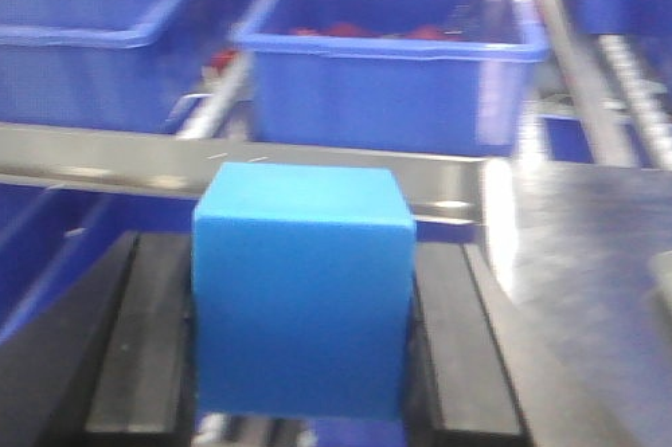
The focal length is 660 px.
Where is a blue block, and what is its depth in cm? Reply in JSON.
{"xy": [304, 247], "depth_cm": 10.2}
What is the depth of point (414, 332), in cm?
10.1
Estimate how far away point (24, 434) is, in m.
0.065
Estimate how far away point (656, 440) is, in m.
0.414
